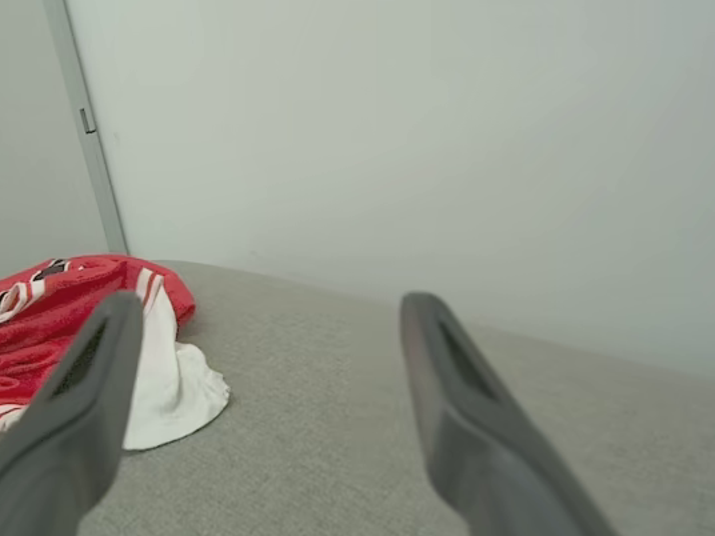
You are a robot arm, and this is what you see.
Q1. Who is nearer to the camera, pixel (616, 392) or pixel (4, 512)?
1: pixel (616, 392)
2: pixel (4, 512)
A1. 2

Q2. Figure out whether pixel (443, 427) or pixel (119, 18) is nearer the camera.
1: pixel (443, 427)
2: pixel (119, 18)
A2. 1

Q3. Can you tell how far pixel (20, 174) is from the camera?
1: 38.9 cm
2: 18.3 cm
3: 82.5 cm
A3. 3

